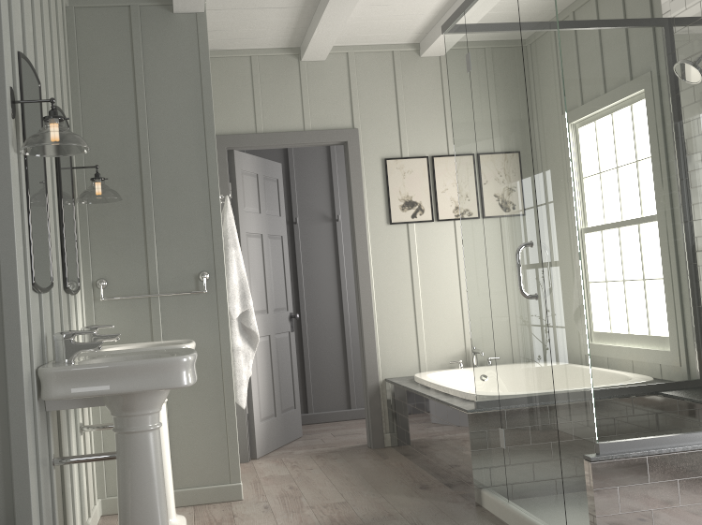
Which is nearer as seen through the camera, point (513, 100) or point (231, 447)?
point (513, 100)

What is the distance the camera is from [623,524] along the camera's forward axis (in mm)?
2840

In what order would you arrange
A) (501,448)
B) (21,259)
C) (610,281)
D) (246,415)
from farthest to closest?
1. (246,415)
2. (501,448)
3. (610,281)
4. (21,259)

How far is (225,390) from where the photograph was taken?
176 inches

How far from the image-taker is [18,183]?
2.77 meters

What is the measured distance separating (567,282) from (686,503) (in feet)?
2.75

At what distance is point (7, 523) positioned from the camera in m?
2.58

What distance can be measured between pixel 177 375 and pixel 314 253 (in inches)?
163

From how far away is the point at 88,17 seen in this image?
4427 mm

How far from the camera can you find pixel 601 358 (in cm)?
290

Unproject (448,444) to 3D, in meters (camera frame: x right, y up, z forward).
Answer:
(0.51, -0.95, 4.39)

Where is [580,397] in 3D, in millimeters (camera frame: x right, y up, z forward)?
(809, -476, 2983)

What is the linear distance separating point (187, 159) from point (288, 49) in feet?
5.07

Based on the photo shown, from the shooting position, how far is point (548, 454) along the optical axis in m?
3.28

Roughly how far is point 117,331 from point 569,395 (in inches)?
95.5

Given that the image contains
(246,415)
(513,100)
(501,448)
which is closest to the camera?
(513,100)

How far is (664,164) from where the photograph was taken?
298 cm

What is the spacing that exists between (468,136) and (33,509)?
2.45m

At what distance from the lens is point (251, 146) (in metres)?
5.60

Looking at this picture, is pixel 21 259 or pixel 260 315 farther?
pixel 260 315

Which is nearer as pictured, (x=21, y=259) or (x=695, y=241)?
(x=21, y=259)

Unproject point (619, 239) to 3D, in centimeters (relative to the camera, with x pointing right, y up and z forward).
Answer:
(93, 8, 294)

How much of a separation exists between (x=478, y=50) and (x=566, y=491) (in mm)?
1890
